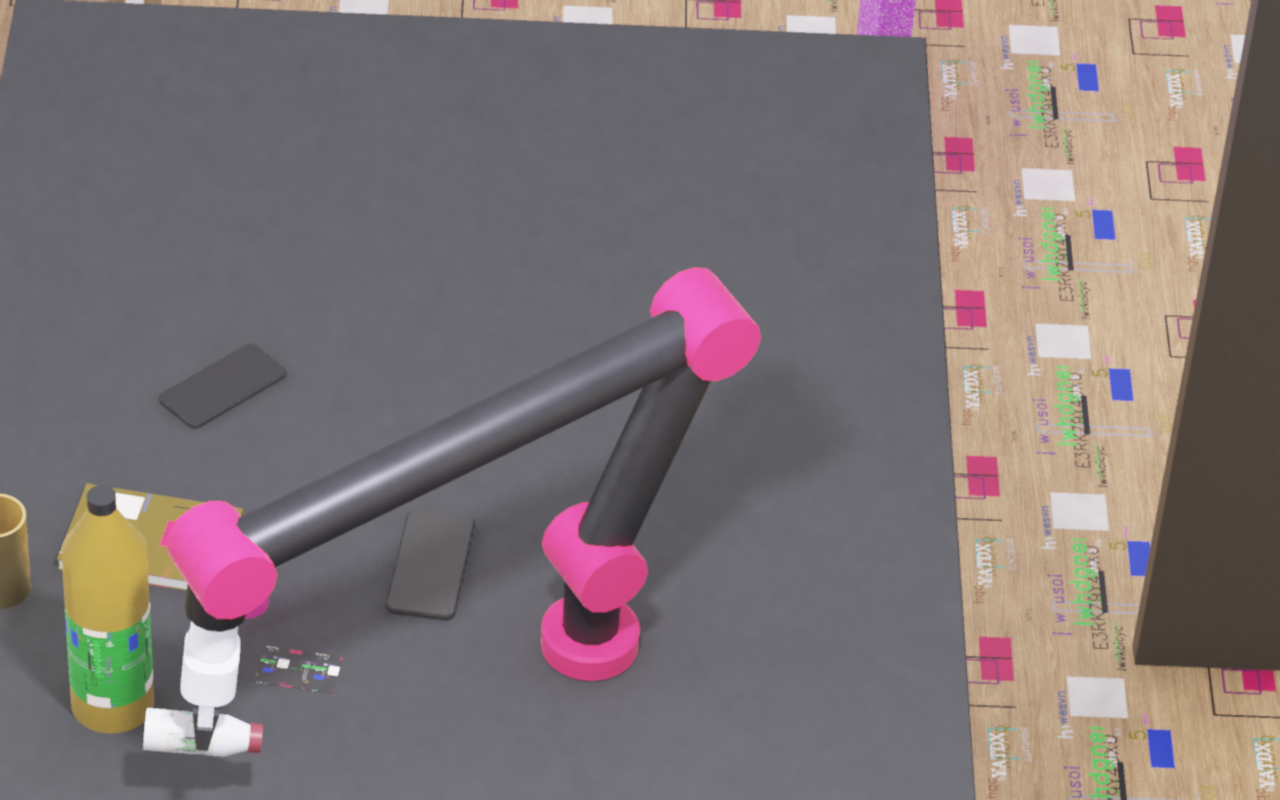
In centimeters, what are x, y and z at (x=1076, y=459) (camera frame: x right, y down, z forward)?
(62.9, 8.6, 610.1)

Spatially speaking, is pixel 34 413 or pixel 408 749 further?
pixel 34 413

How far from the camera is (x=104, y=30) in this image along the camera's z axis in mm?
5362

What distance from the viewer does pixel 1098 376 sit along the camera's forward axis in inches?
245.36

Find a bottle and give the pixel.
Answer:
(182,737)

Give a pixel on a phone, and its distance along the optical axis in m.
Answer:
(222, 386), 4.881 m

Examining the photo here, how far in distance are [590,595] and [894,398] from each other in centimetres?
60.2

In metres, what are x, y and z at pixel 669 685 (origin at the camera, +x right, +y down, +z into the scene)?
(0.032, 0.309, 4.583)

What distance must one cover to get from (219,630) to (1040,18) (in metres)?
2.943

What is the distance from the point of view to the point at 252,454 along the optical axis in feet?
15.792

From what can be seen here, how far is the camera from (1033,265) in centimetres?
640.7

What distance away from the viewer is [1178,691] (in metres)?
5.776

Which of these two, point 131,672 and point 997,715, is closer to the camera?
point 131,672

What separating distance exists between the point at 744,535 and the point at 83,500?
2.428 feet

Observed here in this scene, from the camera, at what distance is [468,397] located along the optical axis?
4.899 m

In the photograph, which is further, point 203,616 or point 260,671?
point 260,671

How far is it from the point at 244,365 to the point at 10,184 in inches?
17.31

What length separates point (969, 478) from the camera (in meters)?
6.061

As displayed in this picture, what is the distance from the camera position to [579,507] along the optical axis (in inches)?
178.00
